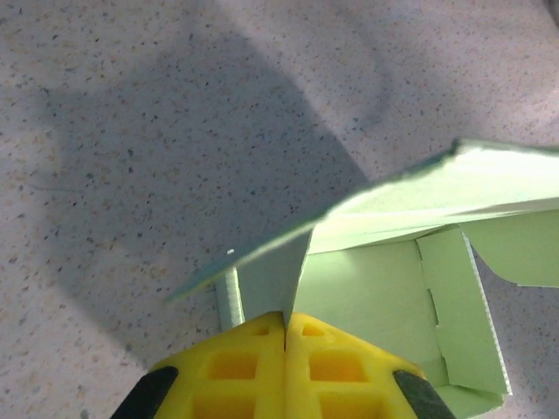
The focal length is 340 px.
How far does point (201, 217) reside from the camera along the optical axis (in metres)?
0.210

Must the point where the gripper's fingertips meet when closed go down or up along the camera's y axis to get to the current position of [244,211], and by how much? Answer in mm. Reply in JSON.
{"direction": "up", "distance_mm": 33}

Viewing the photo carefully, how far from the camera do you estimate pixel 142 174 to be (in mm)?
206

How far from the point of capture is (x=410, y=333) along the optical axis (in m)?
0.221

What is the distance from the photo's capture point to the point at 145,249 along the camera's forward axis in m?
0.194

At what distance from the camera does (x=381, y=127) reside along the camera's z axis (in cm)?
28.0

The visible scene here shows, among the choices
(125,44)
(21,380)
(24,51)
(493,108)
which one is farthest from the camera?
(493,108)

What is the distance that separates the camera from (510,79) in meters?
0.360

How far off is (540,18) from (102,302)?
56.3 centimetres

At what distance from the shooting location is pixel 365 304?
21.6cm

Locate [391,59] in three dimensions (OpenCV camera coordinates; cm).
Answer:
(10.3, -13.7, 31.0)

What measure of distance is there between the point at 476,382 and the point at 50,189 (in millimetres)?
276

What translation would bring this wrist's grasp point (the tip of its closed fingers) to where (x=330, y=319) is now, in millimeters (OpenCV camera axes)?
(30, 33, 114)

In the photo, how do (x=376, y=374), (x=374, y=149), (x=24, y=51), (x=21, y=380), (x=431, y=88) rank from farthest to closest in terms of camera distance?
(x=431, y=88)
(x=374, y=149)
(x=24, y=51)
(x=21, y=380)
(x=376, y=374)

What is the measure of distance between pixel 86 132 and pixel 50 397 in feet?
0.468

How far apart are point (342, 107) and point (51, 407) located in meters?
0.262

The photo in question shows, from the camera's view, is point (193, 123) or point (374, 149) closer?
point (193, 123)

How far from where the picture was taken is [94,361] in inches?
6.68

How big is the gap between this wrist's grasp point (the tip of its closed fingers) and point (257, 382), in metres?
0.035

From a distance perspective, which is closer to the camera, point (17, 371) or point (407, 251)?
point (17, 371)

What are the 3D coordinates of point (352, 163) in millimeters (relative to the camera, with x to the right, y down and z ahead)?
(55, -34, 259)

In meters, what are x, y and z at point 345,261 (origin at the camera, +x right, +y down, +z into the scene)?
(0.042, 0.033, 0.216)

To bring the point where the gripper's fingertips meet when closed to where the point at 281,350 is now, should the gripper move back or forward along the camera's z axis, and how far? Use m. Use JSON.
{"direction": "back", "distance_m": 0.024}

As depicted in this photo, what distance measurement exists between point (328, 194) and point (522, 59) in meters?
0.318

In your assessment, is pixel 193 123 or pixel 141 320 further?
pixel 193 123

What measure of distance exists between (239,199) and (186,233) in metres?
0.040

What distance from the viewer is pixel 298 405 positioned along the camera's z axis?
0.052 metres
